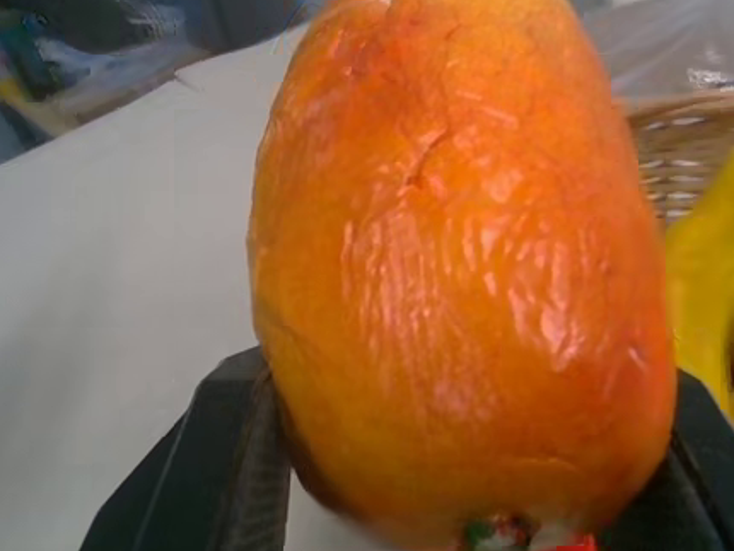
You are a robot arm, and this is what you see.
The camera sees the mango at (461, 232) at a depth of 6.3 centimetres.
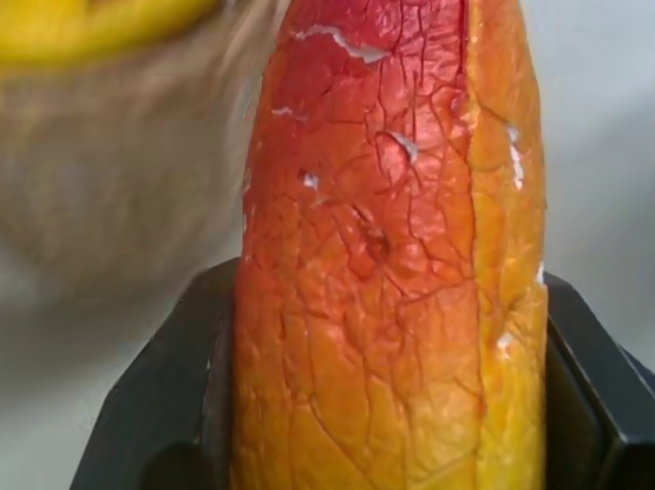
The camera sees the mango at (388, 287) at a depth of 5.9 centimetres.
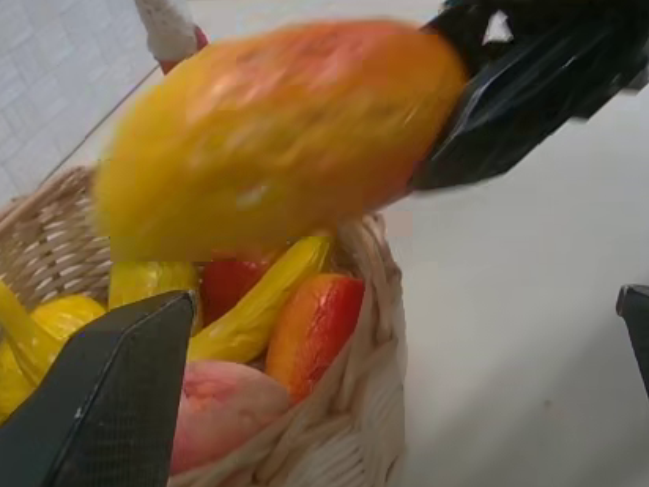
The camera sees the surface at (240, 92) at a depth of 13.4 centimetres.
